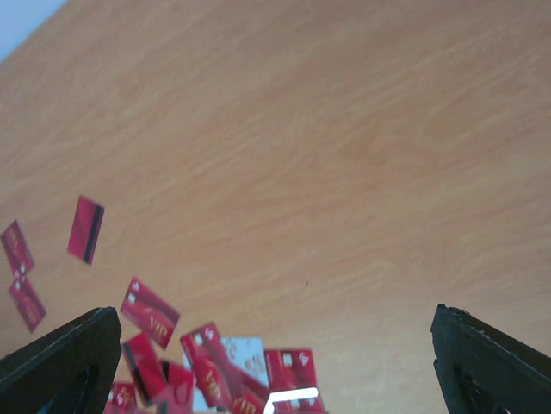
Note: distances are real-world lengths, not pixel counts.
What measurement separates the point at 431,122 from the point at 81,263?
18.30 inches

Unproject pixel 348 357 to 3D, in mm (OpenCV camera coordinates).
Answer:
(71, 144, 317)

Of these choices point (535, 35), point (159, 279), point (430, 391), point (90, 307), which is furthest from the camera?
point (90, 307)

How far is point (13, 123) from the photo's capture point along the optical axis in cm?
52.6

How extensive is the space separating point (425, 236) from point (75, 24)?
1.713 feet

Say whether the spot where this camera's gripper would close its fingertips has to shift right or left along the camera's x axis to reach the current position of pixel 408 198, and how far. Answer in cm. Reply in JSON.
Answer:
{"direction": "right", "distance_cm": 11.7}

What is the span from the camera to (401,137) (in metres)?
0.295

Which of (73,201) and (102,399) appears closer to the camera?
(102,399)

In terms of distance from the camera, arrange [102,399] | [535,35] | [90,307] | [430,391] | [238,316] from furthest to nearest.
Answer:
[90,307] > [238,316] > [430,391] > [535,35] > [102,399]

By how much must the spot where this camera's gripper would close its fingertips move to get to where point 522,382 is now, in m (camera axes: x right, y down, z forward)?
(0.044, -0.002, -0.035)

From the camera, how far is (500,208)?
0.871 ft

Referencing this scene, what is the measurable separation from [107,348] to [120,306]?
15.52 inches

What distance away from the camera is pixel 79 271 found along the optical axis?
1.536 feet

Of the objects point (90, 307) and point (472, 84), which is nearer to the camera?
point (472, 84)

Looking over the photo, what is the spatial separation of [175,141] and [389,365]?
0.324 metres

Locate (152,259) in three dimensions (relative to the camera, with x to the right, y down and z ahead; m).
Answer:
(-0.147, 0.067, 0.413)

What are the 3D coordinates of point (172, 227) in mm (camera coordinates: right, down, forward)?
(-119, 27, 400)

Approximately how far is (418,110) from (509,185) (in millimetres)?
92

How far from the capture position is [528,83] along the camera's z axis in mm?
257

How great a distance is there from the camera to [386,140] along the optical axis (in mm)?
300

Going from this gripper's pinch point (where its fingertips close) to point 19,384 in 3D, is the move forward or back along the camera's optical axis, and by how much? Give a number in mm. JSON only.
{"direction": "back", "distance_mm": 37}

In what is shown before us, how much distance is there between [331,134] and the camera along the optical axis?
0.321 metres

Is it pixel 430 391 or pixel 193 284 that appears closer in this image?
pixel 430 391

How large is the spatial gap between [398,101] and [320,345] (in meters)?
0.238

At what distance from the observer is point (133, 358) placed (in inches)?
16.84

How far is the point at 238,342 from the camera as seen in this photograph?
365mm

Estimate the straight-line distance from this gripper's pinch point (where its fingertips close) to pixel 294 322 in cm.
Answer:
25.8
